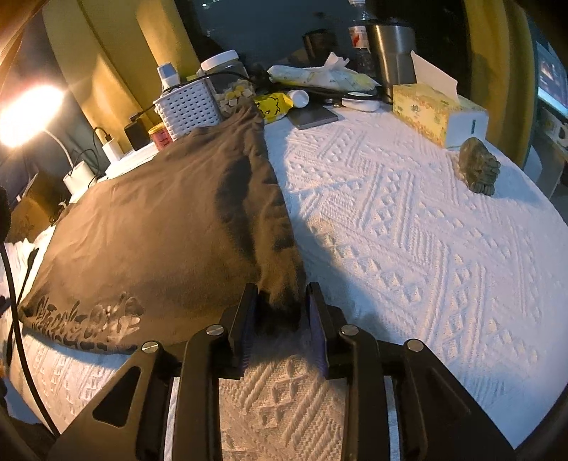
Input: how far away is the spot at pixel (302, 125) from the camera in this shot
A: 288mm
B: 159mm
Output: A
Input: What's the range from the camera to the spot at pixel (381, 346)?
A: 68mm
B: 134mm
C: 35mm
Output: A
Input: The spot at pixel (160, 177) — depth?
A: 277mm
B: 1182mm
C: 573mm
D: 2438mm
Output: A
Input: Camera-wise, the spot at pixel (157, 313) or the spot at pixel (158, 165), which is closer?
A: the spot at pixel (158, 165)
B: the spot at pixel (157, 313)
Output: B
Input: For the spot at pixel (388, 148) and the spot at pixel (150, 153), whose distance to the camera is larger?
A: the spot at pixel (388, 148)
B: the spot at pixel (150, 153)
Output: B
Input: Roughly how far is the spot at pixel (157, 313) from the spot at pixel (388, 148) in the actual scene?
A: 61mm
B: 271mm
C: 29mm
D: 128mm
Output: B
